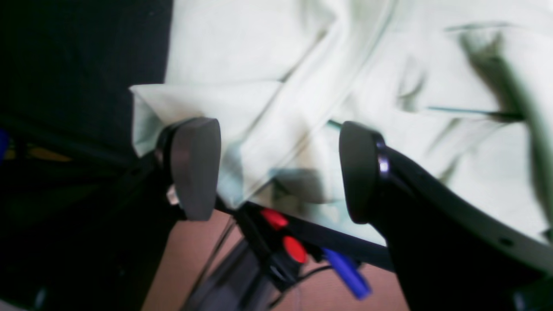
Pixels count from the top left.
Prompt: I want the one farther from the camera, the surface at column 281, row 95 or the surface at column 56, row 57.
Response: the surface at column 56, row 57

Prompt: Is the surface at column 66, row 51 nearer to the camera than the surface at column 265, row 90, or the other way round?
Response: the surface at column 265, row 90

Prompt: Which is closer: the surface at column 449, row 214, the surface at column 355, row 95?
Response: the surface at column 449, row 214

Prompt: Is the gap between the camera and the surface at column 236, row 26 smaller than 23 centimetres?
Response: yes

